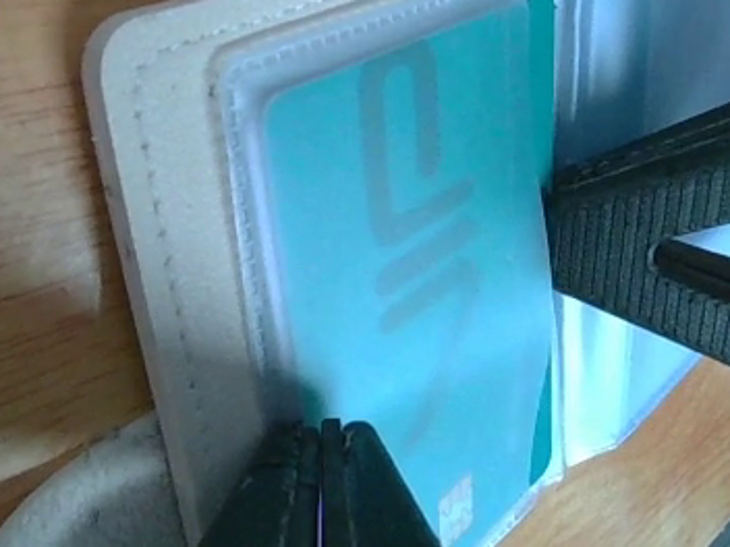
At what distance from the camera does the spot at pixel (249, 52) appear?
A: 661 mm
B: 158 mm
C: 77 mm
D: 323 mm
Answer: C
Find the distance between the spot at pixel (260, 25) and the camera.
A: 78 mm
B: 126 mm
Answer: A
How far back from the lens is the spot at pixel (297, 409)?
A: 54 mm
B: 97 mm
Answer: B
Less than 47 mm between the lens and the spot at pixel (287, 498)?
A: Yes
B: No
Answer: B
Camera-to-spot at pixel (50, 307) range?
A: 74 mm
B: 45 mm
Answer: A
